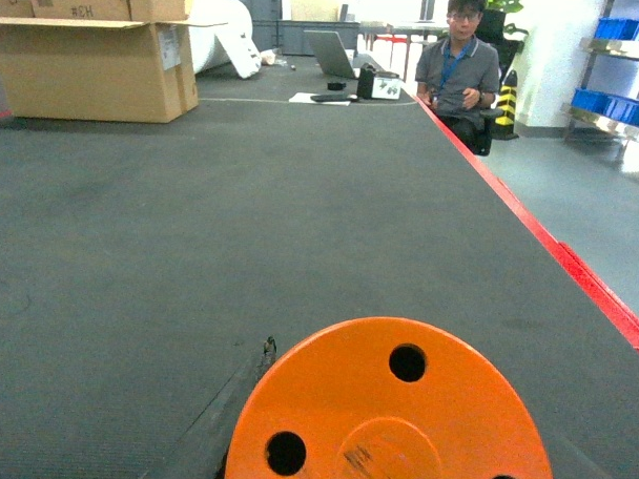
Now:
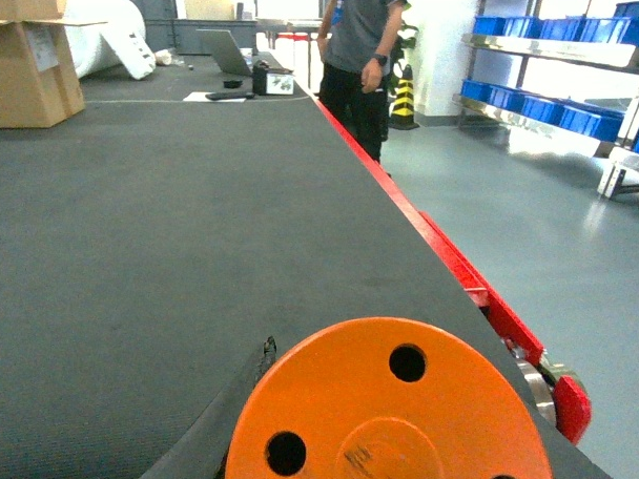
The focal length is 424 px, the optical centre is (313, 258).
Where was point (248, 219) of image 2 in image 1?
[366, 233]
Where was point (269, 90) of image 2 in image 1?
[375, 94]
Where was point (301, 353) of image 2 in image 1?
on the gripper
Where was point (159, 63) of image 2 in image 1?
[263, 63]
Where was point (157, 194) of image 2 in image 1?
[271, 198]
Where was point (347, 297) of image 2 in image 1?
[487, 338]
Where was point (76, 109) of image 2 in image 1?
[190, 106]
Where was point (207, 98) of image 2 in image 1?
[312, 99]
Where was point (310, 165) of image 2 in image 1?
[426, 178]
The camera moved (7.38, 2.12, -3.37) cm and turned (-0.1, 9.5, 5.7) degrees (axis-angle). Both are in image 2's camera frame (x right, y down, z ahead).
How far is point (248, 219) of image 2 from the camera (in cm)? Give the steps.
Same point in image 1: (366, 233)
Lens distortion: small
Corrected for the turn = (366, 233) rotated by (0.1, -9.5, -5.7) degrees = (293, 231)
Shift in x = 293 - 248 = 45 px
Pixels from centre = 293 - 313 = -20 px
Depth = (focal length × move right - pixels from centre × move ahead) / shift = (424 × 7.38 - (-20) × (-3.37)) / 45 = (3129.12 - 67.4) / 45 = 3061.72 / 45 = 68.0 cm
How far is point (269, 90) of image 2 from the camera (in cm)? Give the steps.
Same point in image 1: (375, 94)
Lens distortion: small
Corrected for the turn = (375, 94) rotated by (0.1, -9.5, -5.7) degrees = (288, 93)
Shift in x = 288 - 269 = 19 px
Pixels from centre = 288 - 313 = -25 px
Depth = (focal length × move right - pixels from centre × move ahead) / shift = (424 × 7.38 - (-25) × (-3.37)) / 19 = (3129.12 - 84.25) / 19 = 3044.87 / 19 = 160.3 cm
